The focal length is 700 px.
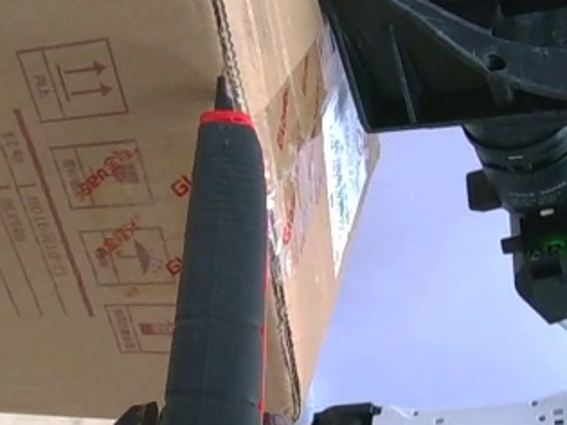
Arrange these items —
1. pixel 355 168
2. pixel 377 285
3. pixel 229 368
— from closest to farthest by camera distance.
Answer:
1. pixel 229 368
2. pixel 355 168
3. pixel 377 285

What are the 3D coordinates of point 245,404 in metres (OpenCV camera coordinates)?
(-0.006, 0.032, 0.113)

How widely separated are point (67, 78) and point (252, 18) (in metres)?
0.057

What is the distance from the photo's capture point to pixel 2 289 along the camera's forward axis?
0.256 meters

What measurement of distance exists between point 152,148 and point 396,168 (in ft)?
2.442

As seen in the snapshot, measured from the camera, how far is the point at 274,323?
0.238 metres

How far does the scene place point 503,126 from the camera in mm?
346

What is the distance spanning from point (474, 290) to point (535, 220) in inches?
21.61

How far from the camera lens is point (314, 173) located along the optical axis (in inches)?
10.91

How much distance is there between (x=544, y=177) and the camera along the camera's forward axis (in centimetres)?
38.0

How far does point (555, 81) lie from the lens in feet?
0.956

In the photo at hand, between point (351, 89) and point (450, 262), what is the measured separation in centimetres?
65.1

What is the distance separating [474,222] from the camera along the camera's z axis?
3.037 feet

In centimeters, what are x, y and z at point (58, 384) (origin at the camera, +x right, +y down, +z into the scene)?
(-9.2, 7.0, 27.5)

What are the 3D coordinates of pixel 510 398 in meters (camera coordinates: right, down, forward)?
(0.314, 0.259, 0.963)

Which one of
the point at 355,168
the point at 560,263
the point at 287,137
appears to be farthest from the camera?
the point at 560,263

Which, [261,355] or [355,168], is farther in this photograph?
[355,168]

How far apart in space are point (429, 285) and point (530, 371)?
7.04 inches

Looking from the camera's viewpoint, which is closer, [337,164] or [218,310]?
[218,310]

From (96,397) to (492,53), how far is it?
0.692ft

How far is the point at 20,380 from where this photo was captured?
27.9 cm

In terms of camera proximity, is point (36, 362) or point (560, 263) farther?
point (560, 263)

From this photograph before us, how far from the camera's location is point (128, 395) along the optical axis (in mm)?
269
